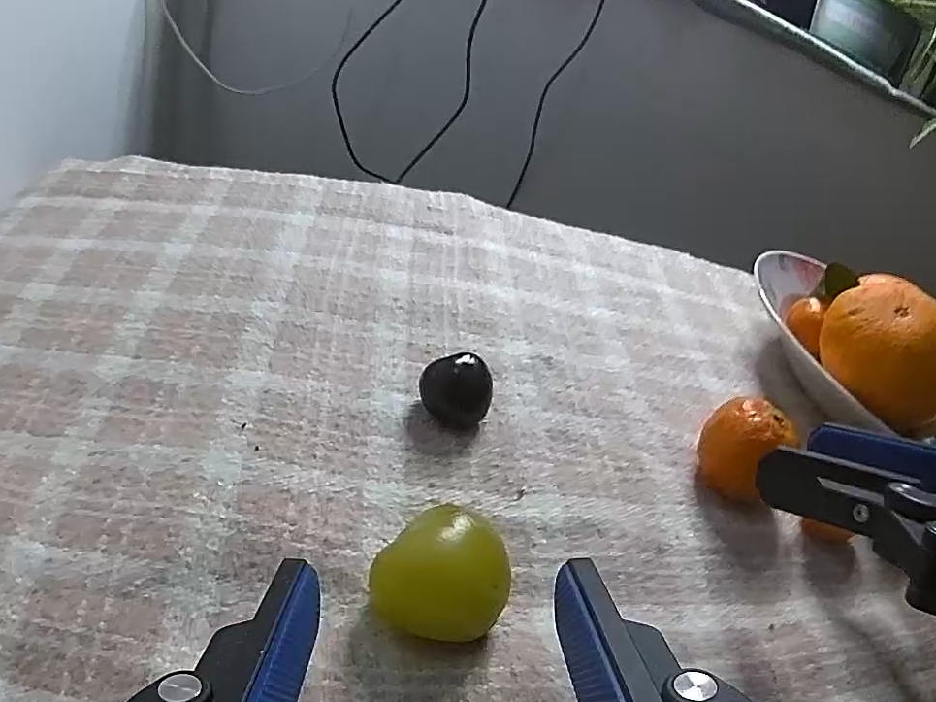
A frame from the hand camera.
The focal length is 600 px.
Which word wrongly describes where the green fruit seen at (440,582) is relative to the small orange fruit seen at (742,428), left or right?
right
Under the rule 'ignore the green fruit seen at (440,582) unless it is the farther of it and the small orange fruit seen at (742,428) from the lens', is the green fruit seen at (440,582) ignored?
yes
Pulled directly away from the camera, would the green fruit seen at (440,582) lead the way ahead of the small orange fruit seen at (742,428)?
no
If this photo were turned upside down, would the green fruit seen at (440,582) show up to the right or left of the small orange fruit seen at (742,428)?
right
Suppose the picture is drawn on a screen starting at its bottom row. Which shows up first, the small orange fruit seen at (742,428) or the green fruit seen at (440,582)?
the green fruit
